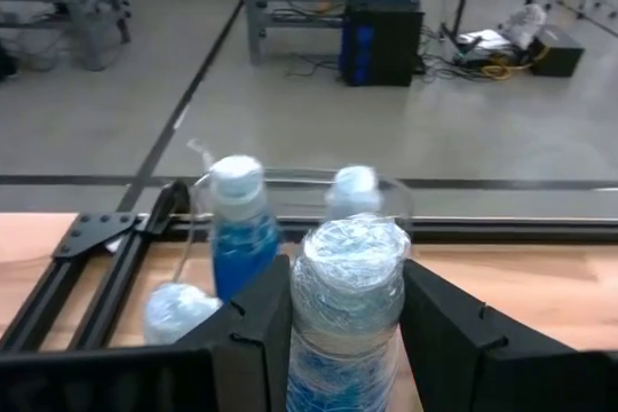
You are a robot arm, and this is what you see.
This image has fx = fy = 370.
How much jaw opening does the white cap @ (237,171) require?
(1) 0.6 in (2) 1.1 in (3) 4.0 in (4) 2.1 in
2
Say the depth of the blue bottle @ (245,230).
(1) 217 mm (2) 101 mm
1
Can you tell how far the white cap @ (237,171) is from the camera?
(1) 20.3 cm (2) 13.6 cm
1
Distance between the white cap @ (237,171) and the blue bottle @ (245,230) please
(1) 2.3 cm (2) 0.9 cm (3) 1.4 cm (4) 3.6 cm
4
